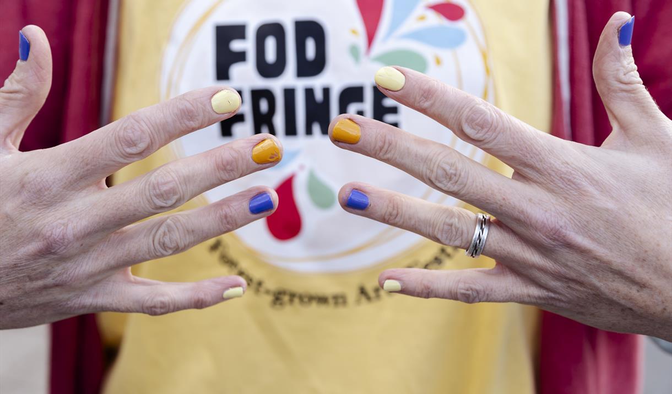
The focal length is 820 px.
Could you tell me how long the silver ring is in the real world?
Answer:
close to 1.9 centimeters
